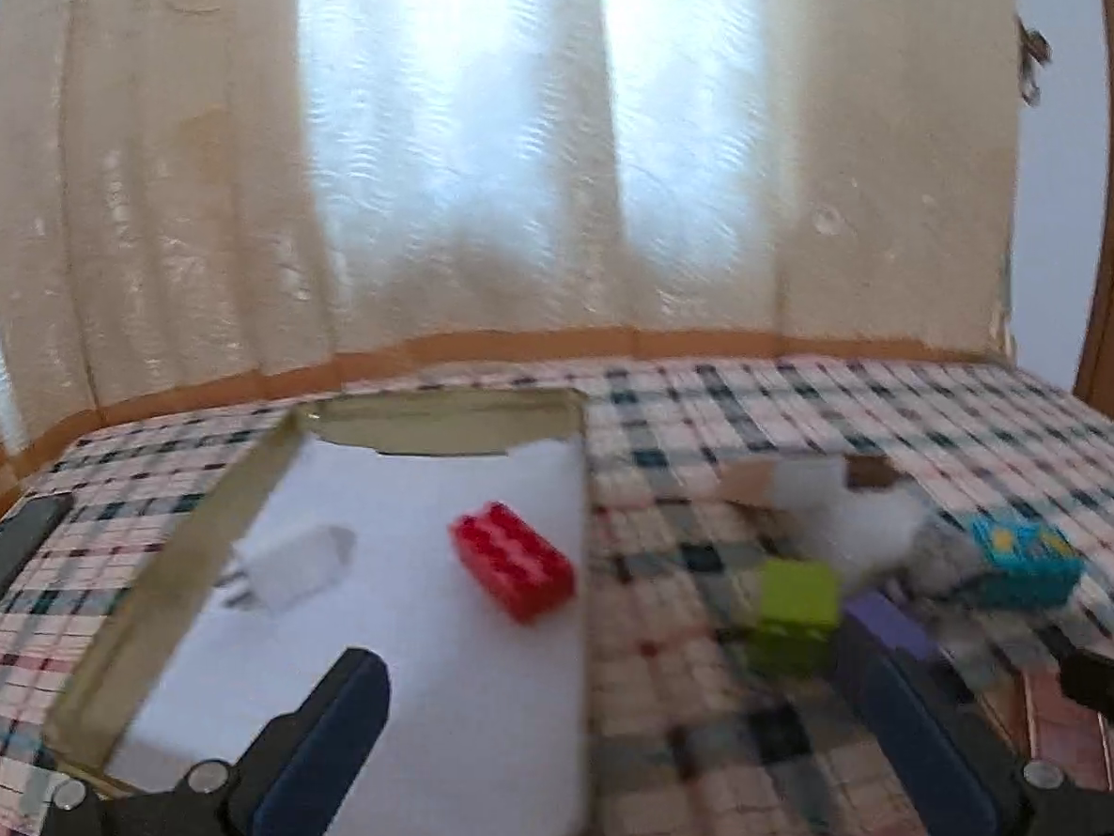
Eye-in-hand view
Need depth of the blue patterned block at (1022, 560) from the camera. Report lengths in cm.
~23.5 cm
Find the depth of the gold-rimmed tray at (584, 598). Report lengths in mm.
~245 mm
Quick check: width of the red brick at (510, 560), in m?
~0.036 m
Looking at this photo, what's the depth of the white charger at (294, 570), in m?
~0.234 m
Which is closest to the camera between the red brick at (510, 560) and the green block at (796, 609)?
the green block
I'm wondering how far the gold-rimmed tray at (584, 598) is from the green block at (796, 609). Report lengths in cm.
~9.0 cm
